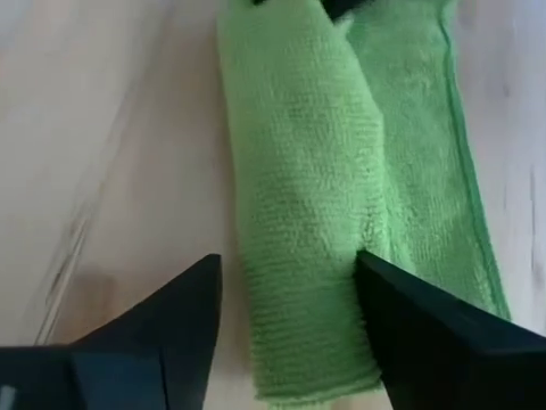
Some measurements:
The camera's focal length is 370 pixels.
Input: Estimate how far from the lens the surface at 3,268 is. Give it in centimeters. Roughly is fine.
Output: 9 cm
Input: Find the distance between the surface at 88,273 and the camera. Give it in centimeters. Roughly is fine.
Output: 10 cm
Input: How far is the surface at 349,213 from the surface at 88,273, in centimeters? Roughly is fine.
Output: 8 cm
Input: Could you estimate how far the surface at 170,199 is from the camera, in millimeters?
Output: 112 mm
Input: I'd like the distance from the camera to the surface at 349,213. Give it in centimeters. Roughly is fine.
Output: 11 cm
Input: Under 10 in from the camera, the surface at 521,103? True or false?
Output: true
